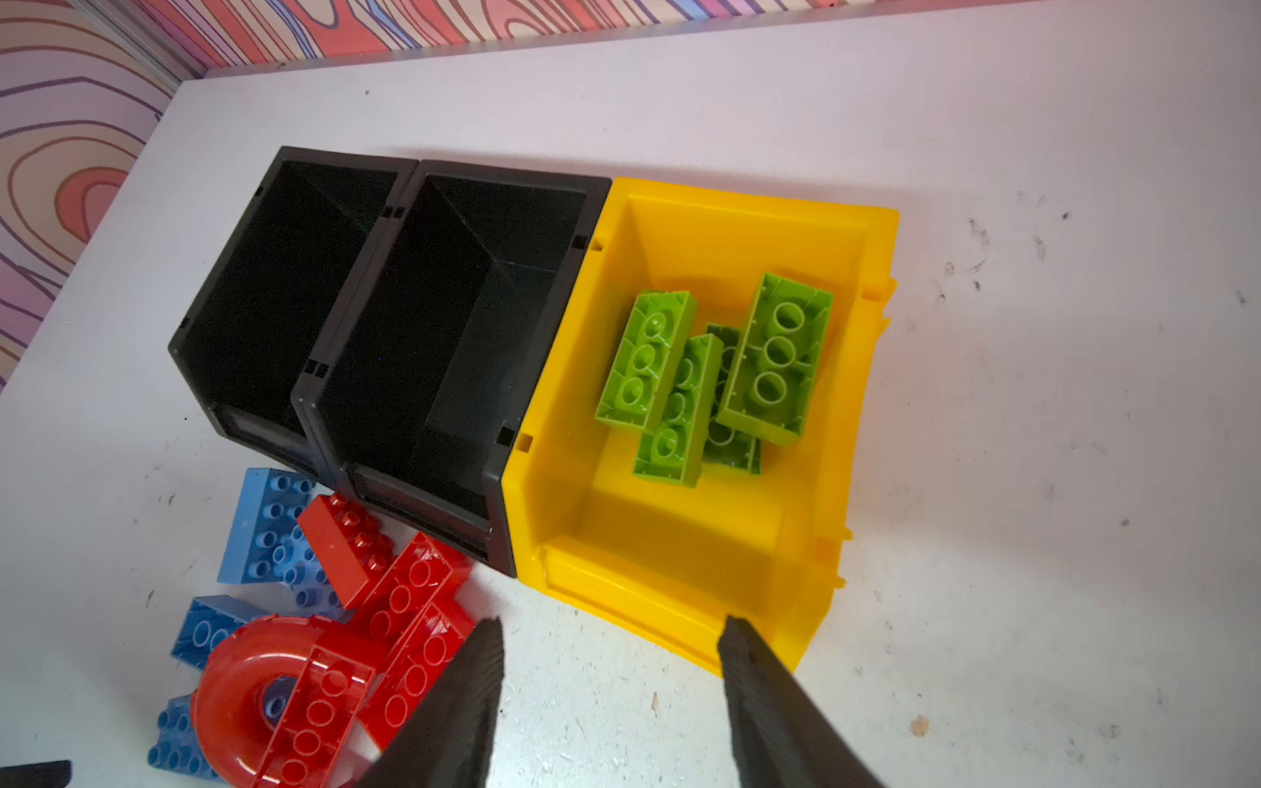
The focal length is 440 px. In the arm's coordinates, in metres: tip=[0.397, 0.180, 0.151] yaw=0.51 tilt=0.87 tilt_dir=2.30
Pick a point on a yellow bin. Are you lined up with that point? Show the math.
Yellow bin: at (879, 272)
Going straight down, the gripper lands at: (672, 617)
Error right in the image ≈ 0.089 m
Error up in the image ≈ 0.115 m
Image right, in the arm's axes = (cos(yaw), sin(yaw)) = (cos(0.51), sin(0.51)) = (0.873, 0.488)
Image up, in the arm's axes = (-sin(yaw), cos(yaw)) = (-0.488, 0.873)
Move = error right × image right + error up × image up = 0.089 × (0.873, 0.488) + 0.115 × (-0.488, 0.873) = (0.022, 0.144) m
New position = tip + move = (0.397, 0.180) + (0.022, 0.144) = (0.419, 0.324) m
Distance to move = √(0.022² + 0.144²) = 0.146 m
Lined up (within 0.02 m)? 0.146 ≥ 0.02, so no
